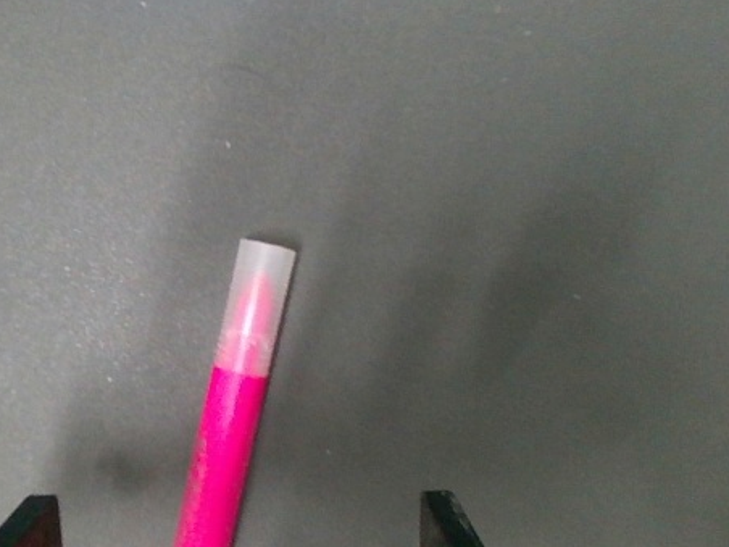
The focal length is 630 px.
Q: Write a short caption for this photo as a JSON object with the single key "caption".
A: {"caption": "A pink marker with a translucent cap lying on a dark grey surface"}
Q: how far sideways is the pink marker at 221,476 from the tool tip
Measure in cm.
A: 0.6 centimeters left.
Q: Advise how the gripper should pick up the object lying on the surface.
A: Close the fingers gently across its narrow body rather than on the cap, so that the cap doesn't get pulled off.
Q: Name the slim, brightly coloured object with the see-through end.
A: It looks like a marker or highlighter pen with its cap on.
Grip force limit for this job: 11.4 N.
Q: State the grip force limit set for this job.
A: The grip force limit is 11.4 N.
